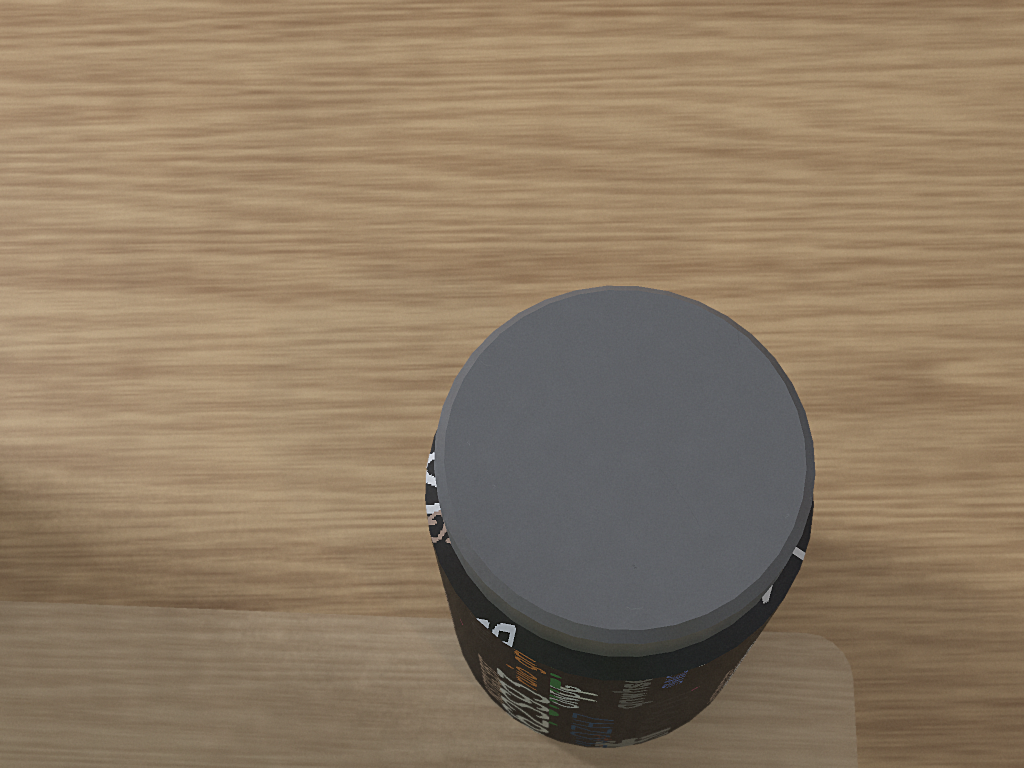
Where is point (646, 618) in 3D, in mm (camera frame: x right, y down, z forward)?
(23, 41, 236)

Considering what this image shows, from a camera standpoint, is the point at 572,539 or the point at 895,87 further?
the point at 895,87

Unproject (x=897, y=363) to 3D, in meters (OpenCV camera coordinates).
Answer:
(0.108, -0.006, 0.378)

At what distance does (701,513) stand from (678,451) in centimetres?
1.2

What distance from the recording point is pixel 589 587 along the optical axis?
0.784 ft

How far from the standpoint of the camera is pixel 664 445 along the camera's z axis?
249mm

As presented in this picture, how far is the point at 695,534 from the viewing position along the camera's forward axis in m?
0.242

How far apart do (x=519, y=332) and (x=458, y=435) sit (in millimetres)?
24

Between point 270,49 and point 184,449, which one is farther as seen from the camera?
point 270,49

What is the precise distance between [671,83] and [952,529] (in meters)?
0.158

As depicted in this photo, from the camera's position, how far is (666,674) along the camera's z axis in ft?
0.827

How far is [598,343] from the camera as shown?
25.7 centimetres

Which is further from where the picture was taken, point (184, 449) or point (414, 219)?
point (414, 219)

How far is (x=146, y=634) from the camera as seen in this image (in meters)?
0.351

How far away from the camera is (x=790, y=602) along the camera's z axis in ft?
1.154

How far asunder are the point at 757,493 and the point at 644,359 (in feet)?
0.108

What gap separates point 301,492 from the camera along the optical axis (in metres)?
0.366
